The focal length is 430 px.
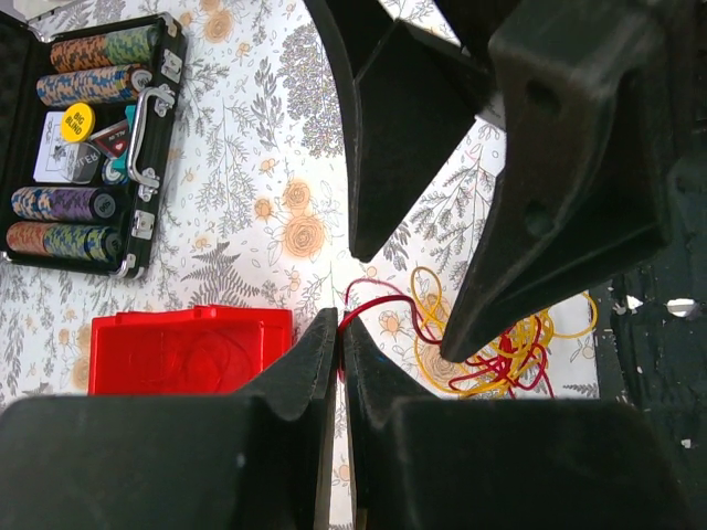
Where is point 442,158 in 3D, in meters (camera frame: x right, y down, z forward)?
(0.042, -0.047, 0.184)

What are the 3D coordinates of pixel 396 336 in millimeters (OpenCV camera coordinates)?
(43, 57, 365)

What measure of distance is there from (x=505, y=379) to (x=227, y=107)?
1.268 ft

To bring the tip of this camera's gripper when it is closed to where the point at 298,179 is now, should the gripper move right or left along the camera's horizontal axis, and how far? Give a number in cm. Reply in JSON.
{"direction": "left", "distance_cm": 4.3}

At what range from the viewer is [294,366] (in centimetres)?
9.3

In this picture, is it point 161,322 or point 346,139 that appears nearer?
point 346,139

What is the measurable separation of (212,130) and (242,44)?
0.331 feet

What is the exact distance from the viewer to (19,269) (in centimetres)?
56.5

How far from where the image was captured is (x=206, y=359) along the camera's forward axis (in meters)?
0.43

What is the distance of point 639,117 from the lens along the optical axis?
7.4 centimetres

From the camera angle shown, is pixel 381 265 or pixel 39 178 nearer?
pixel 381 265

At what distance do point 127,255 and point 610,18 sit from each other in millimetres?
468

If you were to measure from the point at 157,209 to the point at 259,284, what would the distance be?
158 mm

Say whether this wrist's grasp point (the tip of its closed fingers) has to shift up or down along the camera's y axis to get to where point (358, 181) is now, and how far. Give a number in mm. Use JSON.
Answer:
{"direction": "up", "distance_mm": 51}

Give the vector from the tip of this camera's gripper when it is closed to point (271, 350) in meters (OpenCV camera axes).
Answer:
(-0.060, 0.050, 0.213)

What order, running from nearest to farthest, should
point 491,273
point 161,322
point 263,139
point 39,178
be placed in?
point 491,273 < point 161,322 < point 263,139 < point 39,178

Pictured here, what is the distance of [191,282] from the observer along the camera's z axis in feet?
1.49

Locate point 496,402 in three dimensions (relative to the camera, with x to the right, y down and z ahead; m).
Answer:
(0.012, 0.010, 0.034)

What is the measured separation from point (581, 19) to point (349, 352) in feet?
0.25

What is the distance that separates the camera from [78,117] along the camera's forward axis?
20.14 inches

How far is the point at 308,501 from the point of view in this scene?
0.06 meters

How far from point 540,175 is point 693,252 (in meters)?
0.29

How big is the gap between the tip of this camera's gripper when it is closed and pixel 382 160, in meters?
0.06

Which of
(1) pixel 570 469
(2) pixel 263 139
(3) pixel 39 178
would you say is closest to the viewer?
(1) pixel 570 469

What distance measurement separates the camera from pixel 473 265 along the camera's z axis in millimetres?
127

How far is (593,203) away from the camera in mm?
124

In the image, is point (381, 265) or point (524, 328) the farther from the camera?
point (381, 265)
